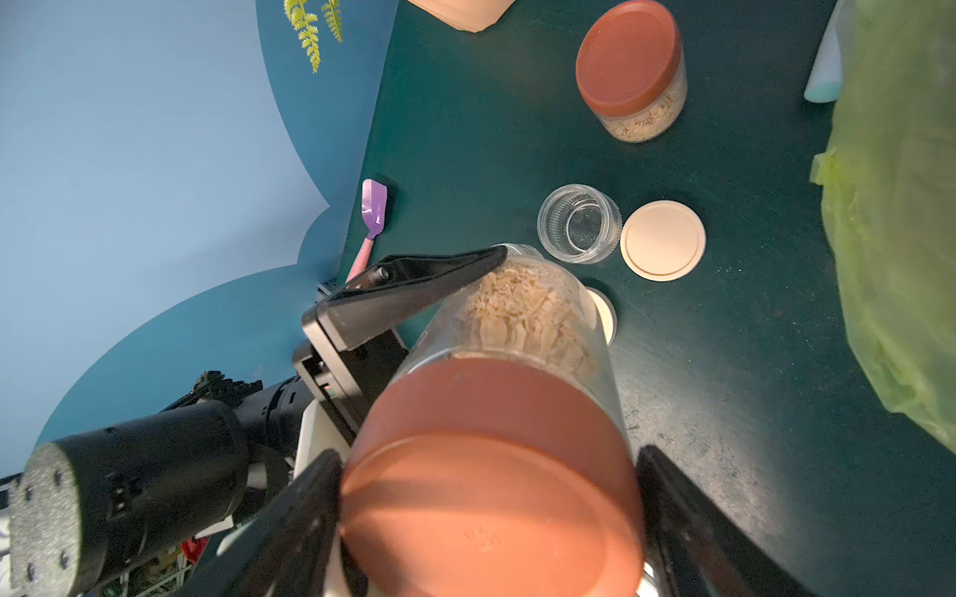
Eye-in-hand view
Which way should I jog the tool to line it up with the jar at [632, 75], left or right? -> right
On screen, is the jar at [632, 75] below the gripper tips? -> no
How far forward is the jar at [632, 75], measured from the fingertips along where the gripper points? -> about 10.1 inches
